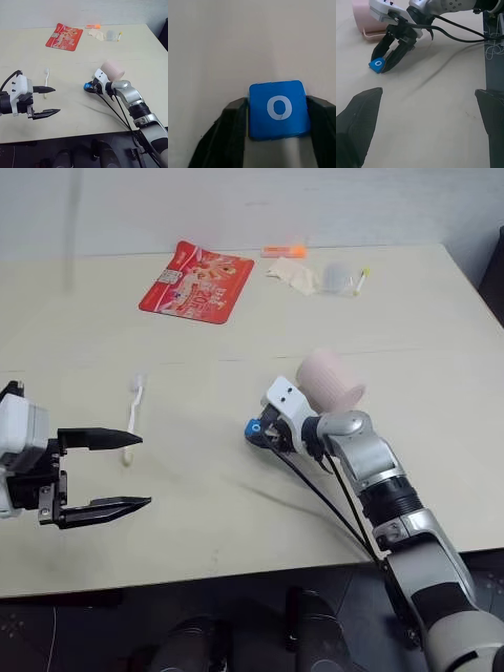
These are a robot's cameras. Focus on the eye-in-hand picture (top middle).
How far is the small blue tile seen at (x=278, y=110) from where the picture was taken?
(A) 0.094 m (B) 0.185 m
A
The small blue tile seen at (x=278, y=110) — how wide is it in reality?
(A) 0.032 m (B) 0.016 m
A
